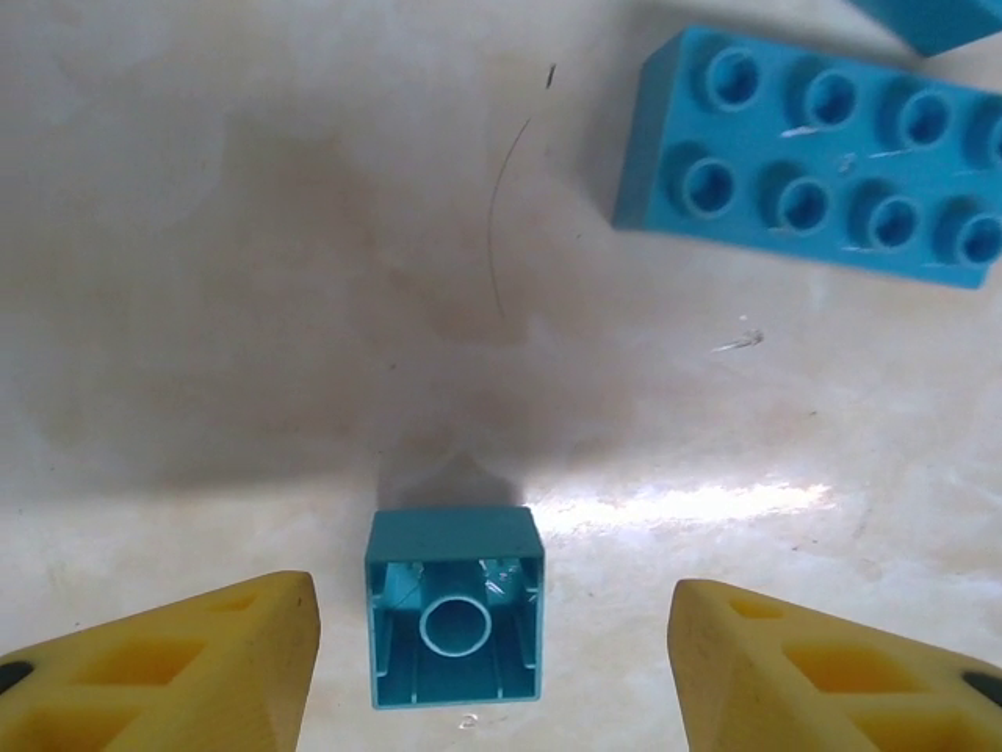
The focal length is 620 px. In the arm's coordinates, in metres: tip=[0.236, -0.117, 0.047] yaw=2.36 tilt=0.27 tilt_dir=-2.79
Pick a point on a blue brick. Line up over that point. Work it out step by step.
Blue brick: at (774, 148)
Going straight down, the gripper lands at: (483, 544)
Gap right in the image ≈ 0.047 m
Gap up in the image ≈ 0.069 m
Image right, in the arm's axes = (cos(yaw), sin(yaw)) = (cos(2.36), sin(2.36)) = (-0.710, 0.704)
Image up, in the arm's axes = (-sin(yaw), cos(yaw)) = (-0.704, -0.710)
Move = gap right * image right + gap up * image up = 0.047 * (-0.710, 0.704) + 0.069 * (-0.704, -0.710) = (-0.082, -0.016) m
New position = tip + move = (0.236, -0.117) + (-0.082, -0.016) = (0.154, -0.133) m
Distance to move = sqrt((-0.082)^2 + (-0.016)^2) = 0.084 m
Lined up before the move (within 0.02 m)? 0.084 >= 0.02, so no
